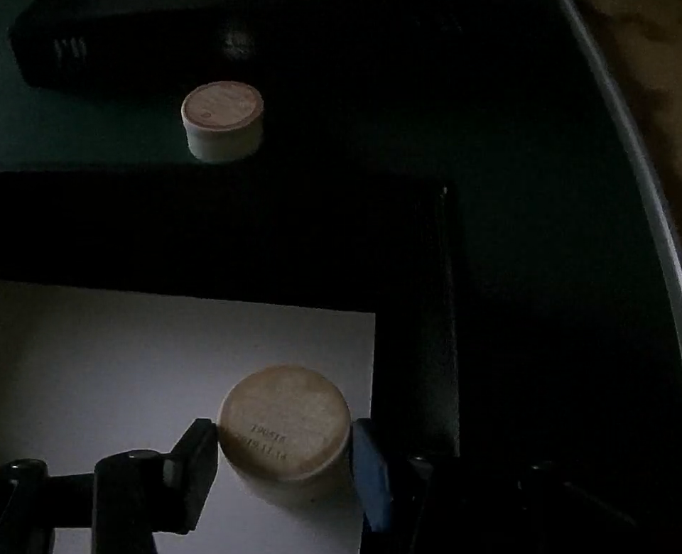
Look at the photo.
Q1. Please identify which of point [663, 306] and point [192, 355] is nearest the camera.
A1. Point [192, 355].

Q2. Please identify which of point [508, 127] and point [543, 238] is nearest the camera.
A2. Point [543, 238].

Q3. How far does point [91, 136] lie from the point of view of this shot?
A3. Around 25.9 centimeters.

Q4. Can you tell how far point [237, 141] is from the camera?
A4. Around 24.1 centimeters.

Q5. Checking: how far is point [508, 127] from point [543, 238]?
A5. Around 8.1 centimeters.

Q6. Based on this photo, what's the distance between point [192, 355] and point [237, 141]?
A6. Around 10.7 centimeters.

